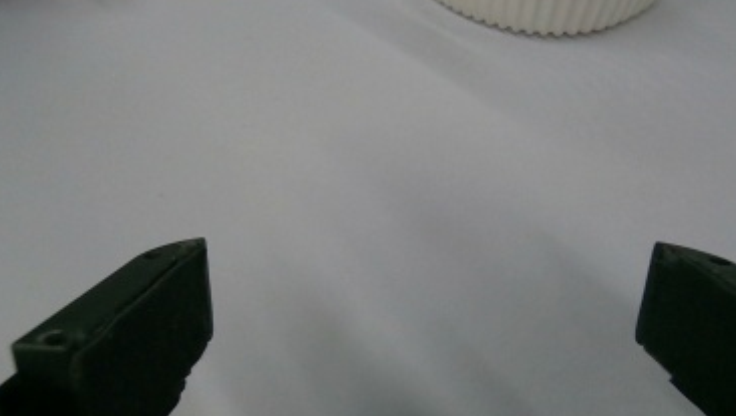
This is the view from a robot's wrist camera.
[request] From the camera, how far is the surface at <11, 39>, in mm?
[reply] 292 mm
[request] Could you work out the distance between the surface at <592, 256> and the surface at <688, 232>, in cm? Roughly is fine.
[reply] 4 cm
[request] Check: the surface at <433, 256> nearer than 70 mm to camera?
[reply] No
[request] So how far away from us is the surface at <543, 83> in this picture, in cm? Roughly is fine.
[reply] 21 cm
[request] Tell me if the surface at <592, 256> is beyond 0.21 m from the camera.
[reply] No
